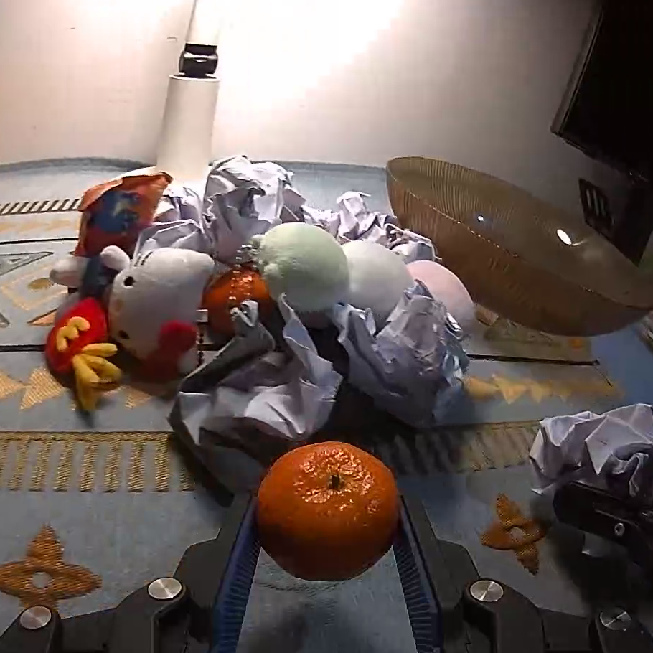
Going by the photo, to move the Hello Kitty plush near x=153, y=305 to where the mandarin orange near x=326, y=509 is, would you go right or left?
=> Right
If the gripper picked up the Hello Kitty plush near x=153, y=305, would it bring it closer to the camera or farther from the camera to place it at the mandarin orange near x=326, y=509?
=> Closer
I'm curious, is the mandarin orange near x=326, y=509 wider than 2 centimeters?
=> Yes
To get the Hello Kitty plush near x=153, y=305 to the mandarin orange near x=326, y=509, which way does it have to go in the frame: down or up?
=> Down
